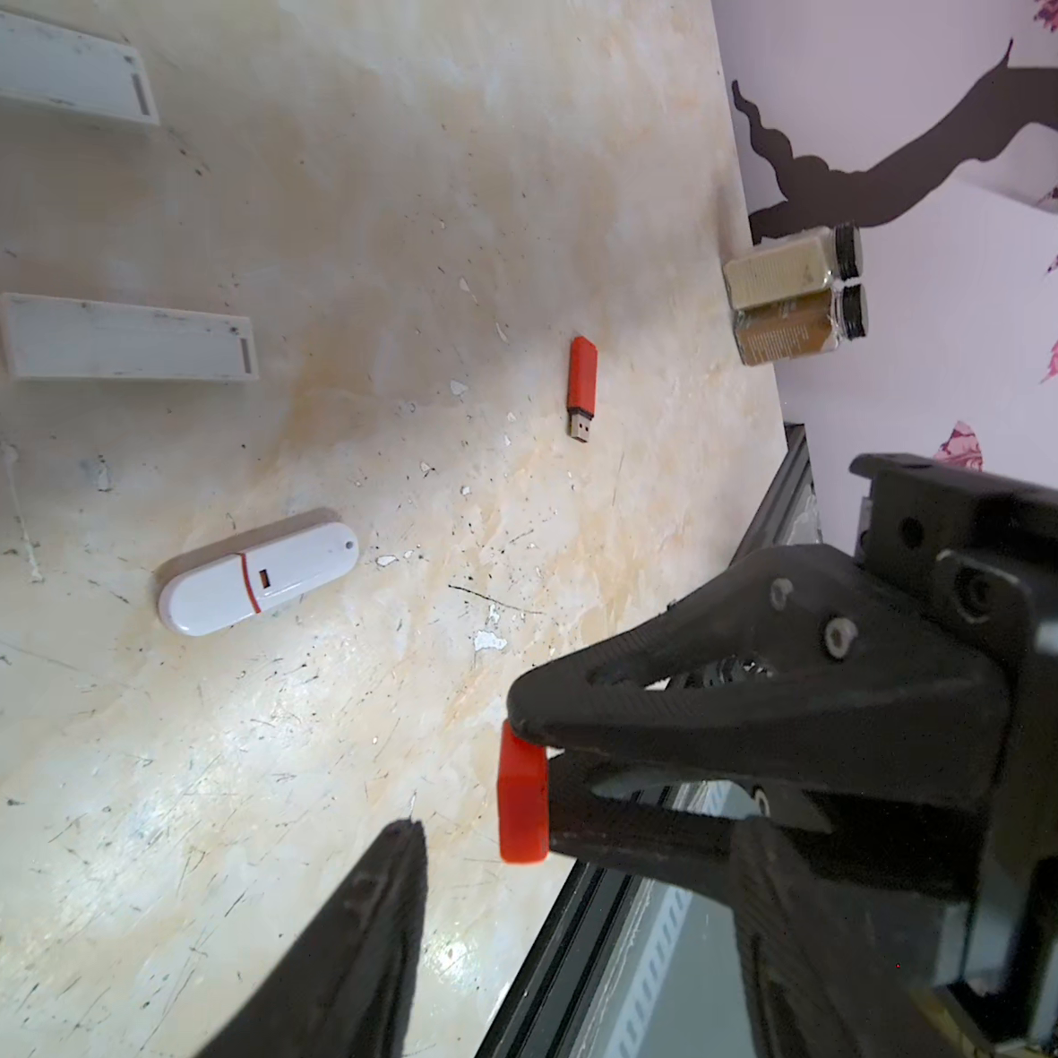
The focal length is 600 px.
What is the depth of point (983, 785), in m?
0.096
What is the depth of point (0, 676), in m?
0.135
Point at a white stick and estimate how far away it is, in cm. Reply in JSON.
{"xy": [259, 578], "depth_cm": 17.7}
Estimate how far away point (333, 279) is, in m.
0.209
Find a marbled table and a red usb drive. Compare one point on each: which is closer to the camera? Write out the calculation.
Marbled table: pixel (77, 793), depth ≈ 14.6 cm
Red usb drive: pixel (583, 382), depth ≈ 32.9 cm
Comparison: 14.6 < 32.9
Closer: marbled table
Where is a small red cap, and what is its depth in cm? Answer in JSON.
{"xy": [522, 809], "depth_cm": 10.2}
